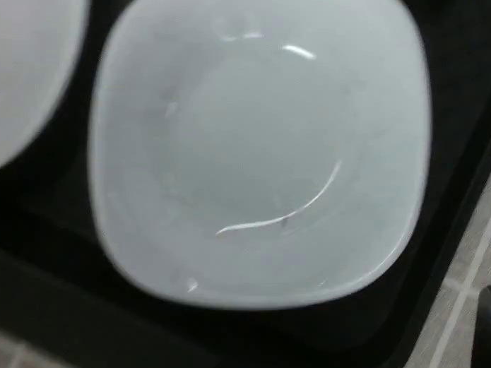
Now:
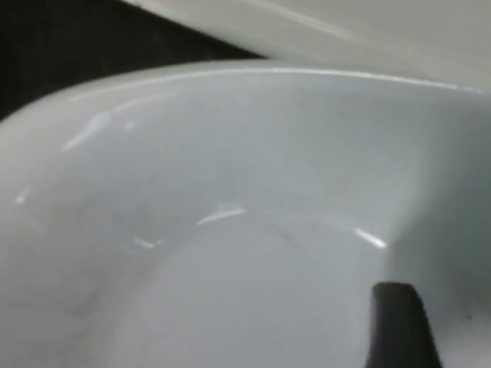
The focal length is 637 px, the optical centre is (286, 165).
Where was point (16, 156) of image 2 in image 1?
[143, 15]
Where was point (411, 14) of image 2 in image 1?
out of view
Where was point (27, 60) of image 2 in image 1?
out of view
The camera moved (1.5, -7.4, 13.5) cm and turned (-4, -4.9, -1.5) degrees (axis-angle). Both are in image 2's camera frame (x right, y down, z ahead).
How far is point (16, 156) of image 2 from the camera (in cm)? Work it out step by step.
Match in image 1: (143, 15)
Lens distortion: small
Corrected for the turn = (143, 15) rotated by (4, 4.9, 1.5) degrees = (202, -33)
Disparity in y = -33 - 156 = -189 px
Pixels from centre = -33 - 165 = -198 px
Depth = (focal length * move down - pixels from centre * move ahead) / disparity = (637 * (-7.4) - (-198) * 13.5) / (-189) = (-4713.8 - (-2673)) / (-189) = -2040.8 / (-189) = 10.8 cm
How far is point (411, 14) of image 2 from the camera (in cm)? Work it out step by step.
Match in image 1: out of view, so can't triangulate
Depth: about 11.3 cm
